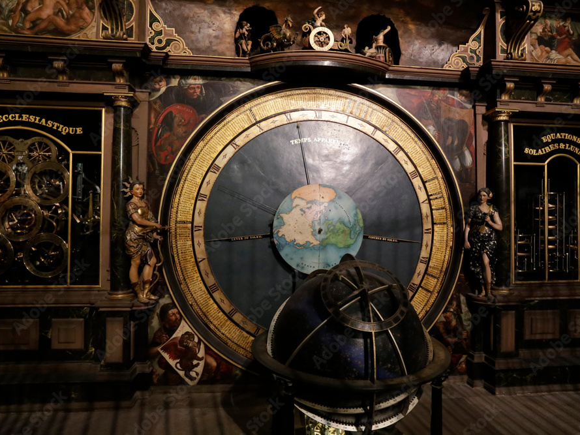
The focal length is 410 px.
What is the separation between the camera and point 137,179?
4.36m

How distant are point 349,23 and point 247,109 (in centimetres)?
169

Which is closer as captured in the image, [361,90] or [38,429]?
[38,429]

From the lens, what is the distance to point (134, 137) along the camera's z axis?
14.4ft

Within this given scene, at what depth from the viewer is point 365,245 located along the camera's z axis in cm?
463

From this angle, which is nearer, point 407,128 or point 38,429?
point 38,429

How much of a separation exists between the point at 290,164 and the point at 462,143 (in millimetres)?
2035

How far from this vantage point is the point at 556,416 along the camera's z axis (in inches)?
153

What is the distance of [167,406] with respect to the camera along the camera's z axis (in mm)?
4081

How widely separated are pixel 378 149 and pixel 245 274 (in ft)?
6.82

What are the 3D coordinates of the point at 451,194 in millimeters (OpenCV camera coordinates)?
(1889, -267, 4707)

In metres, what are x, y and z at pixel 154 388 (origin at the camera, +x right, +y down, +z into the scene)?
(-1.44, 1.81, 4.36)

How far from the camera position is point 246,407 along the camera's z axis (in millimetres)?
4078

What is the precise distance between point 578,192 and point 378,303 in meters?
3.55

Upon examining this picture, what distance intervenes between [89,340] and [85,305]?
13.9 inches

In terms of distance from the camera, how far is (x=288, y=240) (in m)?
4.42

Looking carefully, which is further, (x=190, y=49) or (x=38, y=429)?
(x=190, y=49)

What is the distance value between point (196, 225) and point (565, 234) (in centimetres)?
437

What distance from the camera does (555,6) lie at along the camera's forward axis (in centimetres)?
467

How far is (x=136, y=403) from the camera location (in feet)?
13.5

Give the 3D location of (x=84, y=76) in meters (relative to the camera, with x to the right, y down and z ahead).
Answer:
(-2.07, -1.42, 4.16)
